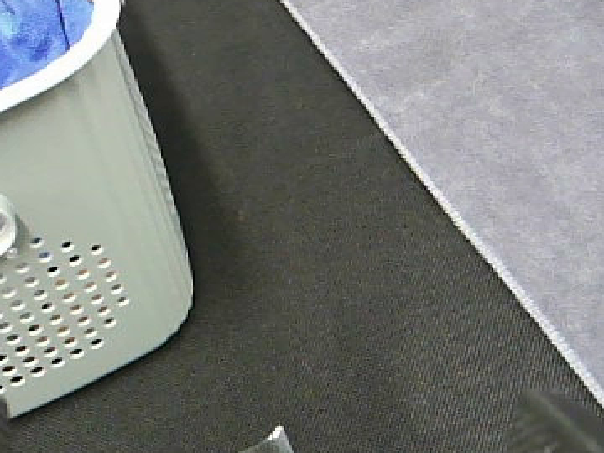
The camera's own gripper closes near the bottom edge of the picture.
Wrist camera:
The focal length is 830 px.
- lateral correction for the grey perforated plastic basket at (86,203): left
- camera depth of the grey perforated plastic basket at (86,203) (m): 0.342
